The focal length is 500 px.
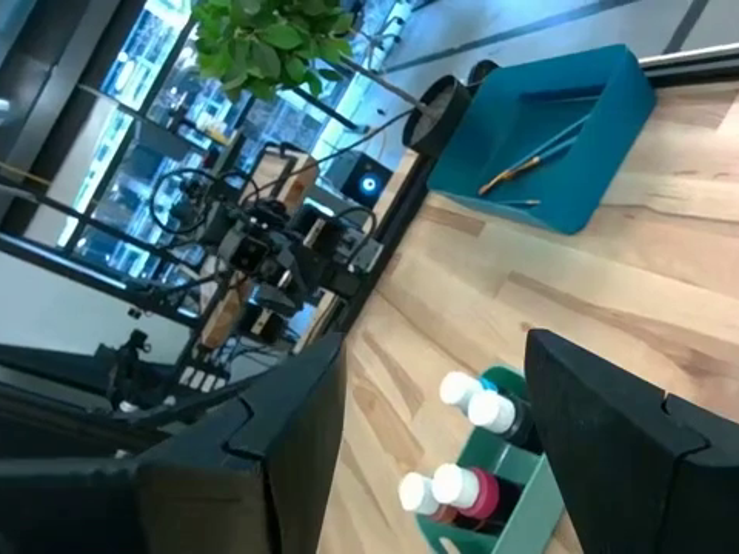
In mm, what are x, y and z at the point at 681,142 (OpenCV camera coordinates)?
(281, -121, 430)

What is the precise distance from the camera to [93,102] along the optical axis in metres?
4.245

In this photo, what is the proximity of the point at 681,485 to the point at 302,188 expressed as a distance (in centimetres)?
178.1

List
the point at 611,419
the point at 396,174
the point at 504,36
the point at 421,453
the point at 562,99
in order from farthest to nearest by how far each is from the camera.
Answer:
1. the point at 504,36
2. the point at 396,174
3. the point at 562,99
4. the point at 421,453
5. the point at 611,419

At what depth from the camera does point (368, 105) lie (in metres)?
4.423

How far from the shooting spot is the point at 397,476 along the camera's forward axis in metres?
0.569

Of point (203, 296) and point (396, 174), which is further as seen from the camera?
point (203, 296)

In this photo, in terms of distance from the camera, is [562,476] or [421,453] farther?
[421,453]

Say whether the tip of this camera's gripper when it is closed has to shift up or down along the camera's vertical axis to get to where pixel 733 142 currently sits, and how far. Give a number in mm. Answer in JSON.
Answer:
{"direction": "up", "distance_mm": 127}

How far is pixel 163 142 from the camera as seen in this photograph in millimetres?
3290

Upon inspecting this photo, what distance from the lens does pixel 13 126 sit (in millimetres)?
4081

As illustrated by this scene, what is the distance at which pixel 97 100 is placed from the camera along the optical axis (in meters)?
4.242

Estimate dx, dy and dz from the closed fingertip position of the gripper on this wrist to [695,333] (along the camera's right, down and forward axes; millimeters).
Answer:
(220, 24, 240)

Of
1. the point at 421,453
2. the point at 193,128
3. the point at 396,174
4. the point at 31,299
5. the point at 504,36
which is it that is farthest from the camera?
the point at 193,128

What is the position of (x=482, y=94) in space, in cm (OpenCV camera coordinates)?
(15.5, -24.9, 67.1)

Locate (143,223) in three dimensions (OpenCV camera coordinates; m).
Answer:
(-1.763, -0.418, 4.027)

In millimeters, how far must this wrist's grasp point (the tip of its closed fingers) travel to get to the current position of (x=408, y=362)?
555

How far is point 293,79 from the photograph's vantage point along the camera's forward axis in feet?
1.902

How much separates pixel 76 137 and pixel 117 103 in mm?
451

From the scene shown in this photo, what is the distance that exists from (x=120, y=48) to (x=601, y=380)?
4939mm

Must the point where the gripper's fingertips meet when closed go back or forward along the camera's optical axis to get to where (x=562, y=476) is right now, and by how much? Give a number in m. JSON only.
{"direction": "back", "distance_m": 0.020}

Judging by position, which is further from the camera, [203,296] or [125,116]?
[125,116]

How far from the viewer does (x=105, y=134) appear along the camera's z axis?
14.181ft

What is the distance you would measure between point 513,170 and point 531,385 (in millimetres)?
560

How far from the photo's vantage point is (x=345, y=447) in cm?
69.2

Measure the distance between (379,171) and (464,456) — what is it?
87.74 inches

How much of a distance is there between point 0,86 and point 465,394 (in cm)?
490.3
